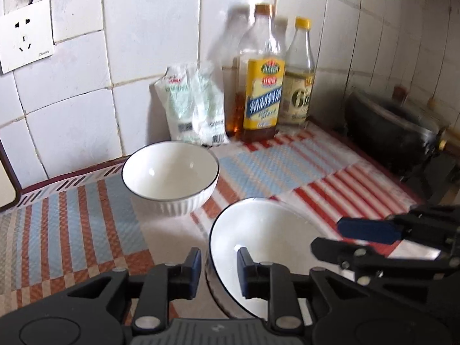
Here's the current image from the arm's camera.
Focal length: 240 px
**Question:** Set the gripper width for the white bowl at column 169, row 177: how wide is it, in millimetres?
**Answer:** My estimate is 115mm.

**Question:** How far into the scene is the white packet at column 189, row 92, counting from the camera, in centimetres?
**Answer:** It's 37.1cm away.

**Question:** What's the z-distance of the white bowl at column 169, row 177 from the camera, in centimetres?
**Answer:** Estimated at 33.6cm.

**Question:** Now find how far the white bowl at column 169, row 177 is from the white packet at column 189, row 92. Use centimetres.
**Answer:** Roughly 15.2cm in a straight line.

